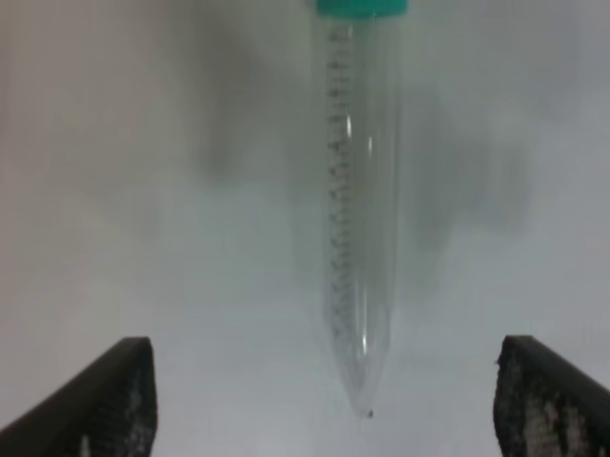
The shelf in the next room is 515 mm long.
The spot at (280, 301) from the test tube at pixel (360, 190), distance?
40 mm
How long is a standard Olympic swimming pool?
A standard Olympic swimming pool is 50 metres long.
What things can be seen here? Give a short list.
A clear tube with a teal cap, a pale surface, two dark gripper fingers
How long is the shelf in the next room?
515 mm
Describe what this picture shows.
A clear, pointed plastic tube with markings and a teal cap lies on a pale surface, with two dark gripper fingers at the lower corners.
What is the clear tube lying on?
The clear tube is on a pale, plain surface.
